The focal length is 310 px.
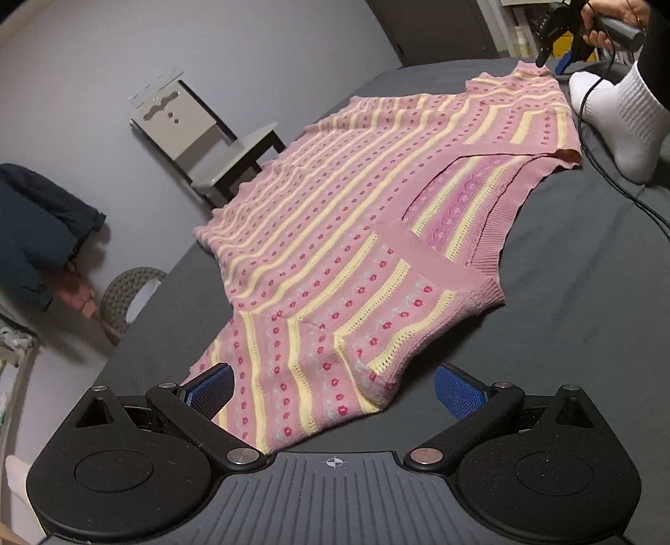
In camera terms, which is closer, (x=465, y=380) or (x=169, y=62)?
(x=465, y=380)

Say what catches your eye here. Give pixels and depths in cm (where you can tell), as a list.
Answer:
- white sock [620,113]
- grey chair [210,138]: 148.1 cm
- woven basket [130,298]
- pink knit sweater [335,218]: 41.6 cm
- black cable [607,176]
- dark grey bed [545,336]: 19.9 cm

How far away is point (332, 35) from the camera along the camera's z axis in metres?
1.652

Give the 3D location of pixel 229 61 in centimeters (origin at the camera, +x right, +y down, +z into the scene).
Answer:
(-58.7, -131.9, 136.1)

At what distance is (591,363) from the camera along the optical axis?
6.52 inches

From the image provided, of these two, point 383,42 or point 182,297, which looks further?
point 383,42

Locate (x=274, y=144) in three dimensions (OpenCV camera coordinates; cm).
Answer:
(-25.4, -65.9, 128.7)

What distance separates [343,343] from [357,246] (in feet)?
0.428

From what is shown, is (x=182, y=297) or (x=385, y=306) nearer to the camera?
(x=385, y=306)

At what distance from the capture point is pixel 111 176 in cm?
122.6

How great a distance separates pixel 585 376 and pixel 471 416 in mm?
176

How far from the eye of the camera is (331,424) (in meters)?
0.249

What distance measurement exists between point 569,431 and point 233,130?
1.889 m

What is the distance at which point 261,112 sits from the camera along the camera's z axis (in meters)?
1.615

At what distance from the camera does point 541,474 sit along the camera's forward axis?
0.148 ft

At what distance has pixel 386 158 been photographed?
440 millimetres

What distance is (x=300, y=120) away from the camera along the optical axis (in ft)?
5.863

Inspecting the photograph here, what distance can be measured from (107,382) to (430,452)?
0.712 metres
